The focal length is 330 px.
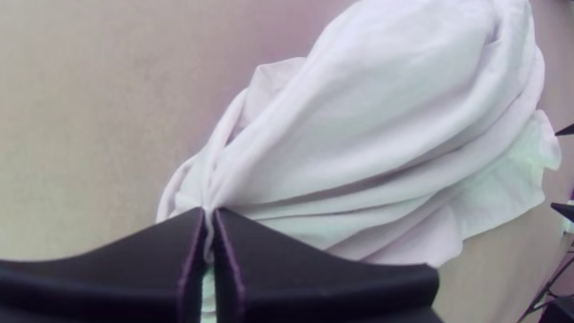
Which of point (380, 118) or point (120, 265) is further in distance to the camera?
point (380, 118)

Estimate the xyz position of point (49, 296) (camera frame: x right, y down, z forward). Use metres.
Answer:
(-0.031, 0.020, 0.034)

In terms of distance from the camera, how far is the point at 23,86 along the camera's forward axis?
5.80 inches

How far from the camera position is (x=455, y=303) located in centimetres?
28.2

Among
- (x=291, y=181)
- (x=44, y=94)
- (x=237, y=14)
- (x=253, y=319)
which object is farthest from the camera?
(x=237, y=14)

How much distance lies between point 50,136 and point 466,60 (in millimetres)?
236

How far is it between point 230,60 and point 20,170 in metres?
0.149

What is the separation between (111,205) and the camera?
0.566ft

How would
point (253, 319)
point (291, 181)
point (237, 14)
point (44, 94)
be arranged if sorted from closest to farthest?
point (253, 319) < point (291, 181) < point (44, 94) < point (237, 14)

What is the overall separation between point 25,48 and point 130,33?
0.234 ft

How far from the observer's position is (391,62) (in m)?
0.132

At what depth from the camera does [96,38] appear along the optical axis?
16.1 cm

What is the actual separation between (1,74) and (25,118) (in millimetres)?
35

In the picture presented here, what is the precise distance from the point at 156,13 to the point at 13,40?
3.83 inches

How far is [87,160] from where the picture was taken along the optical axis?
166mm

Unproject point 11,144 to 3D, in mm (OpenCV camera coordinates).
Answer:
(-164, -7, 148)

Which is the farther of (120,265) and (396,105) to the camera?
(396,105)

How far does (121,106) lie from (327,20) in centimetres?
14.7

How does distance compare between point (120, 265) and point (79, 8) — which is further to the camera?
point (79, 8)

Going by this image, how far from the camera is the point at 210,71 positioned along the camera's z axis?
7.35 inches

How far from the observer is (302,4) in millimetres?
204

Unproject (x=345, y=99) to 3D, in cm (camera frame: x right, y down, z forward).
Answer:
(2.4, -2.4, 12.9)

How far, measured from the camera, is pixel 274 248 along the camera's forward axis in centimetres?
6.8
